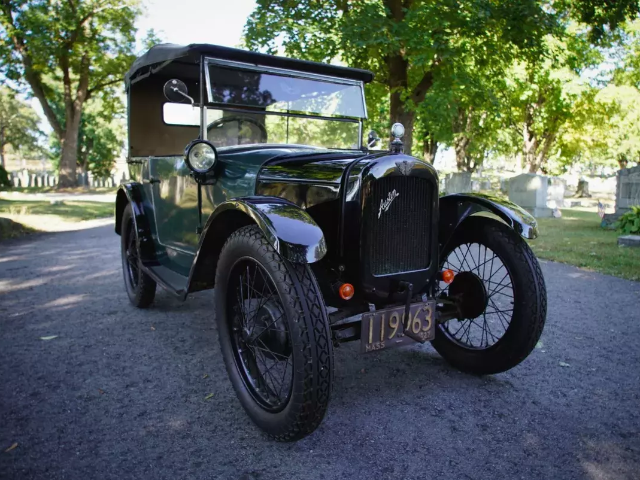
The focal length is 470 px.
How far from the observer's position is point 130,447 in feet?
7.56

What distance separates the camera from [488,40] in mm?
10396

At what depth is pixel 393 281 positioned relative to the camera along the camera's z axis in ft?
8.99

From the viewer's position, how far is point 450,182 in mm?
18938

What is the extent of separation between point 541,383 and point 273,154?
89.1 inches

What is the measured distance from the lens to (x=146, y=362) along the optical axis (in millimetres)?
3360

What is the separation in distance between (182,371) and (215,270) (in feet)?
2.35

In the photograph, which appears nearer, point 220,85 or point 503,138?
point 220,85

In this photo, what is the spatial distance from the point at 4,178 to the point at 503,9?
17.2 m

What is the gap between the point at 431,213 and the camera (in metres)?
2.82

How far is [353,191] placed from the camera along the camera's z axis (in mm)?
2556

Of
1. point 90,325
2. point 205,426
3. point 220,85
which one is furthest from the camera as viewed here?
point 90,325

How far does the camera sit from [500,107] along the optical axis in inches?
500

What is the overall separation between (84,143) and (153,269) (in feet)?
124

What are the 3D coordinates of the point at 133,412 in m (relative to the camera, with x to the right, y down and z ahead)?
(-1.03, 0.95, 2.66)

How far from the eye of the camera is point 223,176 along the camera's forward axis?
3282 mm

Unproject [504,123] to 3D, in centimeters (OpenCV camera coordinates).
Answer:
(986, -622, 2503)

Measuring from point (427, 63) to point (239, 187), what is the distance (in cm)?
795

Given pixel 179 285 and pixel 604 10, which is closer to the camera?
pixel 179 285

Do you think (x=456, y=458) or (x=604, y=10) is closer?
(x=456, y=458)

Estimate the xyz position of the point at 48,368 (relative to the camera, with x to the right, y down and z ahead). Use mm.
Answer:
(-1816, 863, 3228)

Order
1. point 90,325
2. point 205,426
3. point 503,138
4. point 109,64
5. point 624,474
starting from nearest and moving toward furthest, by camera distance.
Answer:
1. point 624,474
2. point 205,426
3. point 90,325
4. point 109,64
5. point 503,138

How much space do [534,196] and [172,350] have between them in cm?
1494
